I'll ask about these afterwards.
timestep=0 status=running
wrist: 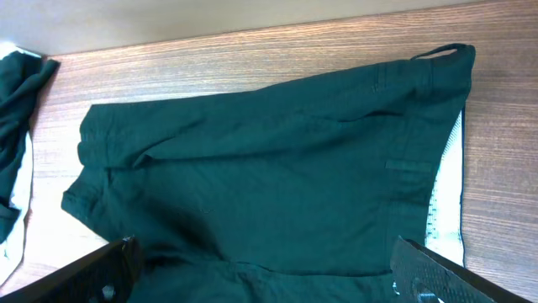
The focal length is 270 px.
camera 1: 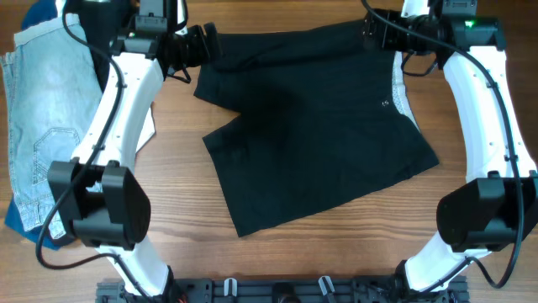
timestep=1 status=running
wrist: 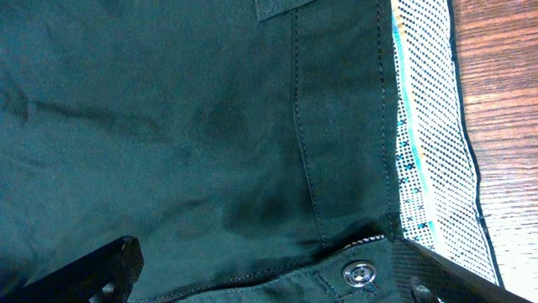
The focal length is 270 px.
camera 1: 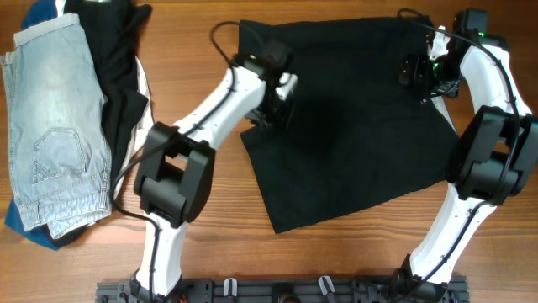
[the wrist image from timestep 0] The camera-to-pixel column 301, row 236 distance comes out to 320 mm.
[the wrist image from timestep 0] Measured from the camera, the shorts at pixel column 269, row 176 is 347 mm away.
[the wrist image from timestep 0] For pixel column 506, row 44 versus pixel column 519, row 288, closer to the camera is pixel column 519, row 288.
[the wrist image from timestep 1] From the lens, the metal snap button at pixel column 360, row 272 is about 132 mm away.
